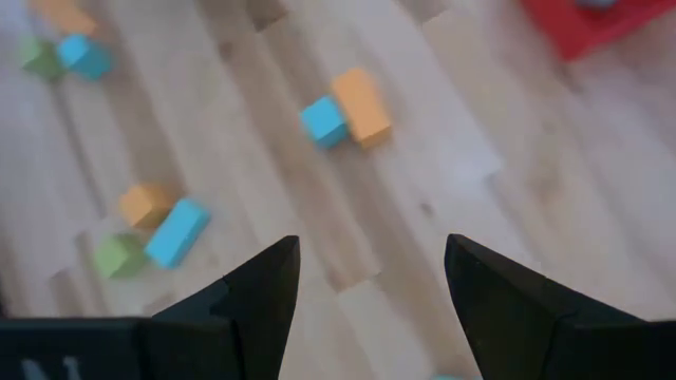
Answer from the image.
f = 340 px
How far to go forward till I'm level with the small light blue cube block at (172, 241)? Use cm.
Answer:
17.7 centimetres.
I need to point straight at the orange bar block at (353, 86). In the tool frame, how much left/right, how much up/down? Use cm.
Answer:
0.3 centimetres to the left, 4.0 centimetres up.
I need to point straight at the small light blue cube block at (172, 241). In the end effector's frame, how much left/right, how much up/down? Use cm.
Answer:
16.6 centimetres to the left, 9.3 centimetres down.
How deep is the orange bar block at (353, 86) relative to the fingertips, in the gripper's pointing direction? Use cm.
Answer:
20.1 centimetres.
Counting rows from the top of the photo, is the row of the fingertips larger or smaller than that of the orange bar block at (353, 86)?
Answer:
Larger.
